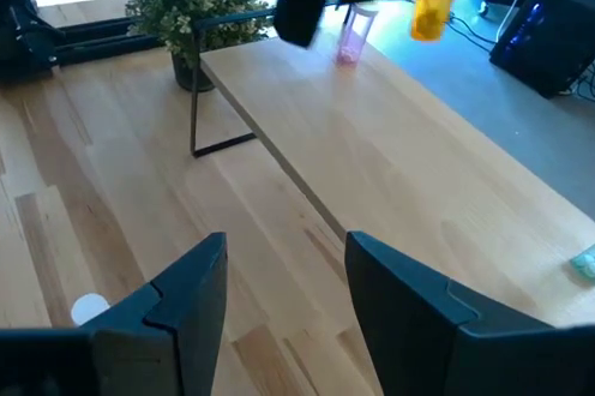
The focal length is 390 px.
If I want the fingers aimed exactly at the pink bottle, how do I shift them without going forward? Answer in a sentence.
The gripper is lined up with the pink bottle once it moves 3.6 inches to the right and 3.0 inches up.
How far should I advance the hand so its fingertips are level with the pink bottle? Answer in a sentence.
The approach depth from the fingertips to the pink bottle is about 12.4 inches.
